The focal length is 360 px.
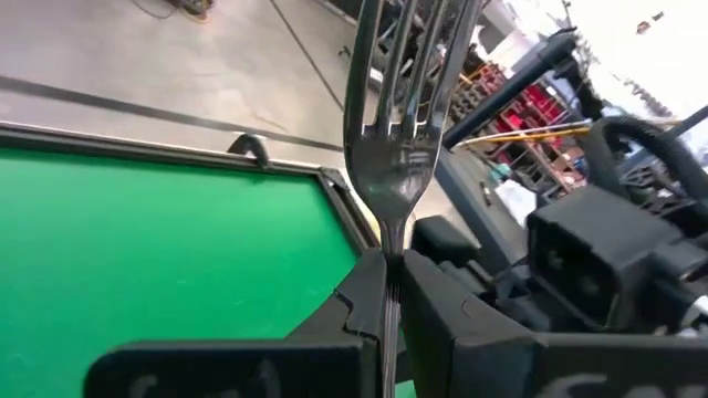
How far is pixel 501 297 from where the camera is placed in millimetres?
200

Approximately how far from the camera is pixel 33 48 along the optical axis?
158.5 cm

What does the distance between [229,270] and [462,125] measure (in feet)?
2.136

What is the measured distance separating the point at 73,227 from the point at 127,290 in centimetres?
8.8

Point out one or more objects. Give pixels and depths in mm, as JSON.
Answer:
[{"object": "upright fork", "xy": [397, 133], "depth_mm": 99}]

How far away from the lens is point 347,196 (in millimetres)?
769

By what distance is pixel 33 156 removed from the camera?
38.7 centimetres

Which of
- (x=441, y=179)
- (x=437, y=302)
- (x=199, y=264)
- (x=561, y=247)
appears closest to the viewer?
(x=437, y=302)

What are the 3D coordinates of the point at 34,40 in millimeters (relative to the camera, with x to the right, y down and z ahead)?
(-1463, -735, 1611)

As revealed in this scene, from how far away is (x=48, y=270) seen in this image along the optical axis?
1.083 feet

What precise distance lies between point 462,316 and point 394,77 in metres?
0.063

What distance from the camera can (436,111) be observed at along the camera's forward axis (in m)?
0.100

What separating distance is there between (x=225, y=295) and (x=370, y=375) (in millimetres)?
443

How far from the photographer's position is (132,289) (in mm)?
370

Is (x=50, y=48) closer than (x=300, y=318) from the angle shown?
No

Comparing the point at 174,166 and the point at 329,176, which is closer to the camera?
the point at 174,166

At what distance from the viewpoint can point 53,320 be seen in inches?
12.22

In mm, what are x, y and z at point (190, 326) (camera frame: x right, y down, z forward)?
(-181, 135, 387)
